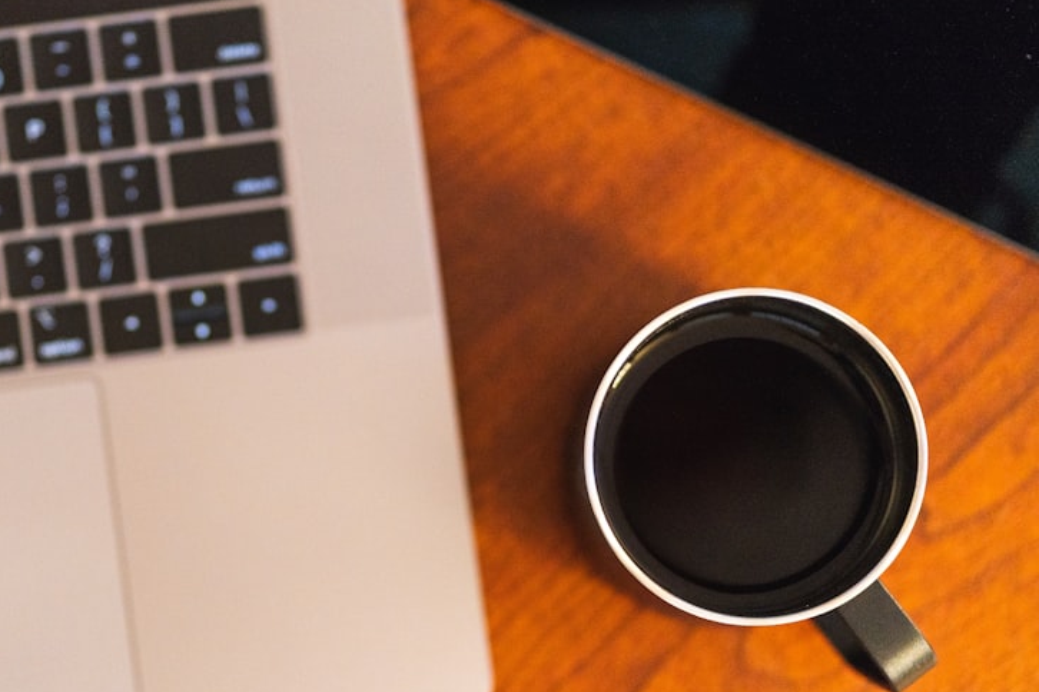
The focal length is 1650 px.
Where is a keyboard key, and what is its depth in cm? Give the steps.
Location: (218, 243)
Endpoints: (145, 252), (288, 235)
Size in pixels = √((288 − 145)² + (252 − 235)²) = 144 px
Physical size ≈ 3.8 cm
Depth = focal length × physical size / size in pixels = 1650 × 3.8 / 144 = 43.5 cm
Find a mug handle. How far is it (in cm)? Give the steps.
Location: (879, 638)
Endpoints: (840, 606), (922, 674)
Size in pixels = √((922 − 840)² + (674 − 606)²) = 107 px
Physical size ≈ 2.7 cm
Depth = focal length × physical size / size in pixels = 1650 × 2.7 / 107 = 41.6 cm
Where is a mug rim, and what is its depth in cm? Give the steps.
Location: (611, 385)
Endpoints: (591, 402), (918, 513)
Size in pixels = √((918 − 591)² + (513 − 402)²) = 345 px
Physical size ≈ 8.5 cm
Depth = focal length × physical size / size in pixels = 1650 × 8.5 / 345 = 40.7 cm
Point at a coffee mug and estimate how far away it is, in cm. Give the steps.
Location: (764, 471)
Endpoints: (653, 322), (916, 676)
Size in pixels = √((916 − 653)² + (676 − 322)²) = 441 px
Physical size ≈ 11.3 cm
Depth = focal length × physical size / size in pixels = 1650 × 11.3 / 441 = 42.3 cm
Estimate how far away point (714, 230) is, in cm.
48.0
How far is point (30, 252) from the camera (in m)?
0.442
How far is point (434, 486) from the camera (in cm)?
44.2
